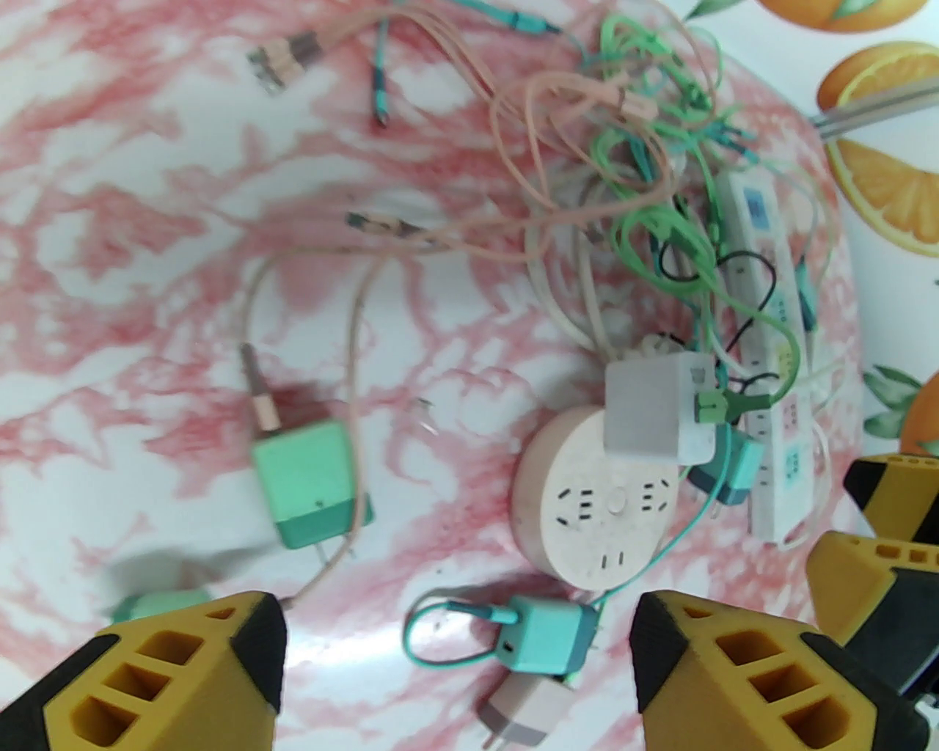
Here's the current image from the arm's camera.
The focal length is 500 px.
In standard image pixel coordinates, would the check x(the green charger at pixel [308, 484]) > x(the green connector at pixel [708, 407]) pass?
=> no
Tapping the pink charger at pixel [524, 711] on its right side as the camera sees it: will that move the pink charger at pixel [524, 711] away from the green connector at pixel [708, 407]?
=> yes
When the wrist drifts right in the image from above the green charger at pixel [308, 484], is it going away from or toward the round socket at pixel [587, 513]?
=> toward
